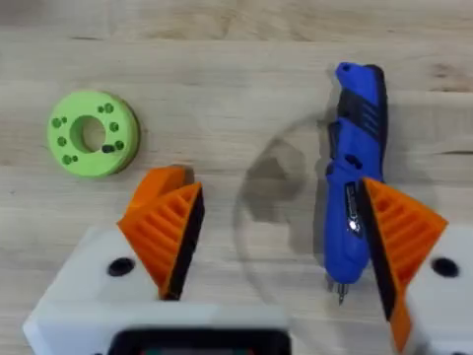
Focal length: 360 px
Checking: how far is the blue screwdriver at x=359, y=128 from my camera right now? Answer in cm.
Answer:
32.6 cm
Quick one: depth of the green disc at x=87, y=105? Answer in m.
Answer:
0.362 m
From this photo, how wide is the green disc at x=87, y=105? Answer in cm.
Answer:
9.2 cm
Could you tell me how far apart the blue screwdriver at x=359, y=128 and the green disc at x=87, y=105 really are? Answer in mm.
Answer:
269 mm
